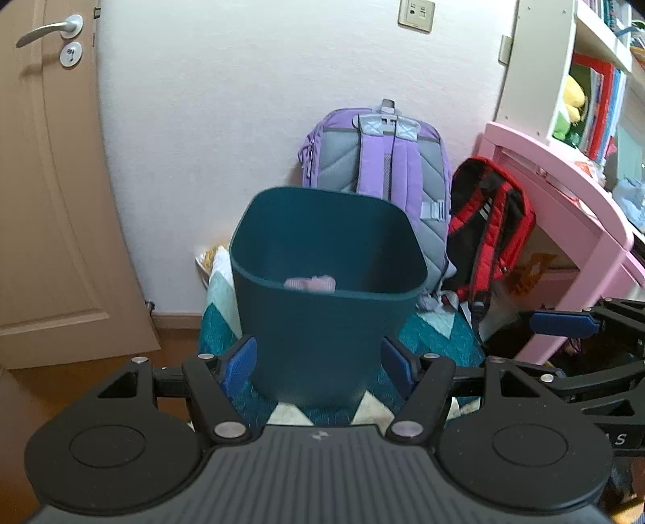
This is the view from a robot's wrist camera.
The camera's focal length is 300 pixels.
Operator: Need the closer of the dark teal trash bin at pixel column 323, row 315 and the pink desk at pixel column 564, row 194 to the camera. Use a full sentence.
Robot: In the comparison between the dark teal trash bin at pixel column 323, row 315 and the pink desk at pixel column 564, row 194, the closer to the camera is the dark teal trash bin.
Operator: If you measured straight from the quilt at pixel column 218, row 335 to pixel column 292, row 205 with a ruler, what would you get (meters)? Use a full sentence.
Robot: The distance separating the quilt at pixel column 218, row 335 and pixel column 292, row 205 is roughly 0.288 metres.
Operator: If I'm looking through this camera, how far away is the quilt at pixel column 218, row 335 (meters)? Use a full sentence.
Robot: In camera coordinates, the quilt at pixel column 218, row 335 has a depth of 0.550 metres.
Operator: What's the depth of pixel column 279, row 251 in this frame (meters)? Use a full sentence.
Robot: In camera coordinates, pixel column 279, row 251 has a depth of 0.488 metres.
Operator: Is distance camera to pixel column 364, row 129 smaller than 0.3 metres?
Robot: No.
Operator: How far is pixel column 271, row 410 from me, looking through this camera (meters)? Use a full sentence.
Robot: The camera is separated from pixel column 271, row 410 by 0.449 metres.
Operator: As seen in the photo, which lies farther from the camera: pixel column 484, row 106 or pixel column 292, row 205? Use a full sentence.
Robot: Comparing how far pixel column 484, row 106 and pixel column 292, row 205 are from the camera, the farther is pixel column 484, row 106.
